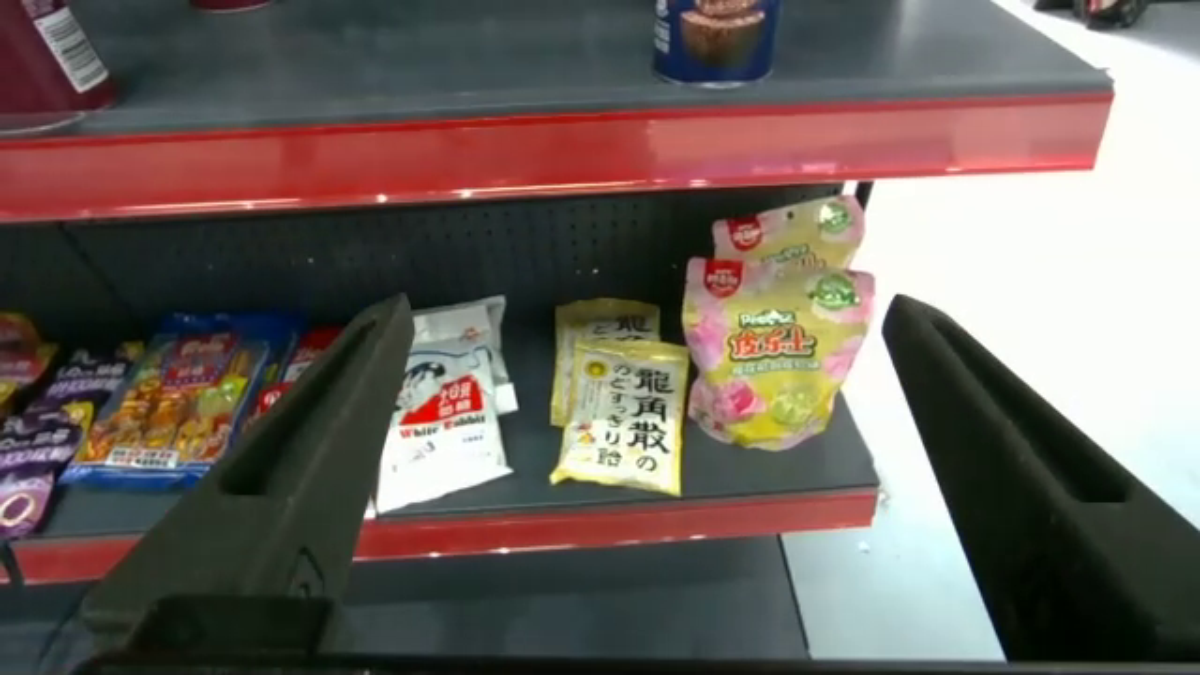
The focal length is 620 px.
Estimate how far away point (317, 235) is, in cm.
72.3
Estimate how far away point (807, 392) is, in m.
0.621
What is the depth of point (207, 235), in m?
0.718
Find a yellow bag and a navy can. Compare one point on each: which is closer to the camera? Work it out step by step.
Yellow bag: at (629, 422), depth ≈ 66.6 cm
Navy can: at (713, 38), depth ≈ 31.4 cm
Depths: 31.4 < 66.6
Closer: navy can
